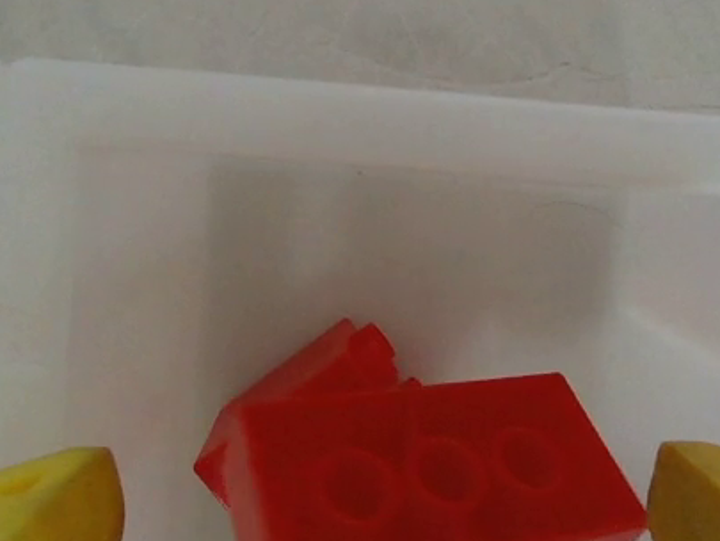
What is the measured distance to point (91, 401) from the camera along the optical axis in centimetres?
17.2

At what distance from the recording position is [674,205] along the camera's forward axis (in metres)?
0.166

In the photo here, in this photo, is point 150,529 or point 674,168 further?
point 150,529

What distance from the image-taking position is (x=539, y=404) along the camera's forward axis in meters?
0.115

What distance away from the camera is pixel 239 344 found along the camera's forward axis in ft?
0.555

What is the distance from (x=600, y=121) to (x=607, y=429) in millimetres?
111

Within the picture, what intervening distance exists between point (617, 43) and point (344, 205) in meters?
0.075

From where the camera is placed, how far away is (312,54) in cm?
16.0

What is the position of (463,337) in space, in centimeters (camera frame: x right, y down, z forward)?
(2.5, 1.6, 16.9)

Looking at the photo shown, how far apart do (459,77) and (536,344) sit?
0.217 ft

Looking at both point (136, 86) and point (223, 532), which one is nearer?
point (136, 86)

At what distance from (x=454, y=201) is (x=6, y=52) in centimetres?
11.1

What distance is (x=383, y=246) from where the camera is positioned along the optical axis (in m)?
0.165

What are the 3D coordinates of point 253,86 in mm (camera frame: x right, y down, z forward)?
(-13, -23, 86)

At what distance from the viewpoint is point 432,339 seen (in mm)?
169

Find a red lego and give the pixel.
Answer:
[425,495]

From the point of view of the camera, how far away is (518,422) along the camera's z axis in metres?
0.113
